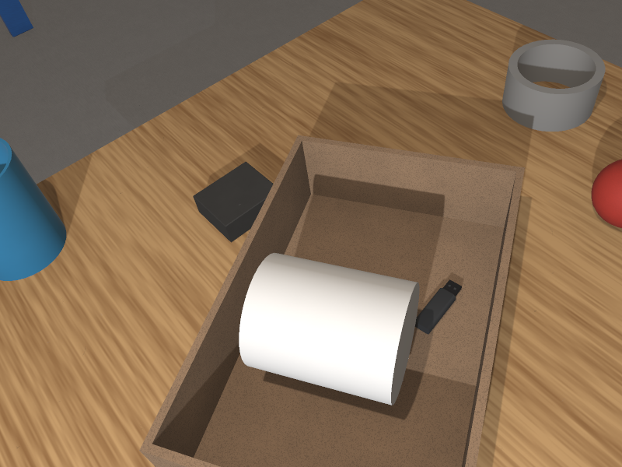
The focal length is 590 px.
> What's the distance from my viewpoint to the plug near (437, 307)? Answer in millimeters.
482 mm
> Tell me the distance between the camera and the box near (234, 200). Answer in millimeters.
566 mm
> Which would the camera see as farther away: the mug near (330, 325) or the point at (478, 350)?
the point at (478, 350)
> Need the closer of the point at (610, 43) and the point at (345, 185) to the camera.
the point at (345, 185)
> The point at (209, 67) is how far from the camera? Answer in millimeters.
2379 mm
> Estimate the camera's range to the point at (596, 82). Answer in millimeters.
578 mm
